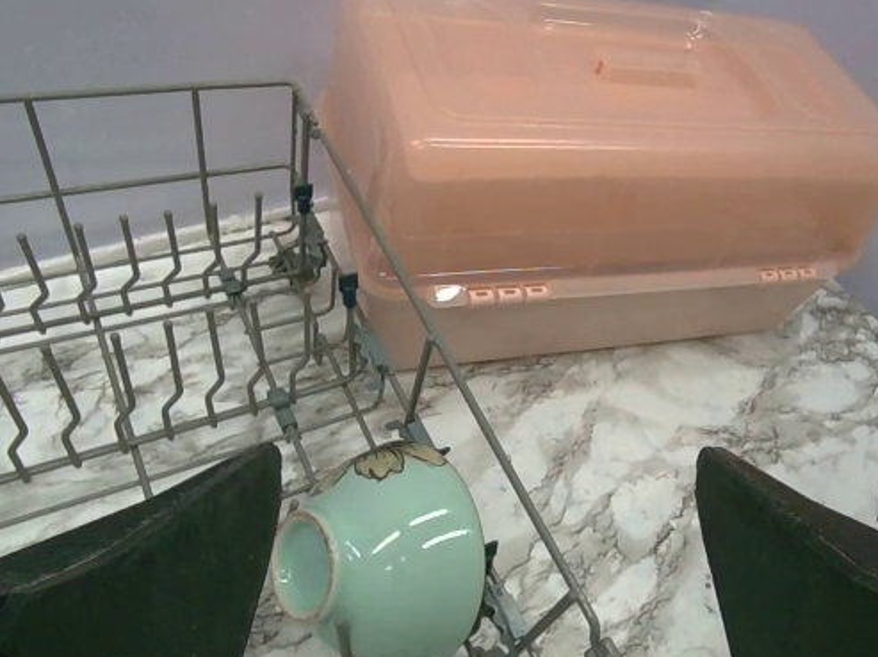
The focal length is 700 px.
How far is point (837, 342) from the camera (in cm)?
69.9
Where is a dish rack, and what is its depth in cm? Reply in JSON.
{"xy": [68, 429], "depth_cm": 40.9}
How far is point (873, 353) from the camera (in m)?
0.704
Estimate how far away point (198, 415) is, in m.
0.476
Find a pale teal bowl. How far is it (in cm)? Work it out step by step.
Pixel: (380, 558)
Edge pixels: (330, 644), (451, 467)
Span in pixels = √((451 - 330)² + (644 - 467)²) = 214 px
Physical span ≈ 9.8 cm
Distance = focal length × physical span / span in pixels = 700 × 9.8 / 214 = 32.1 cm
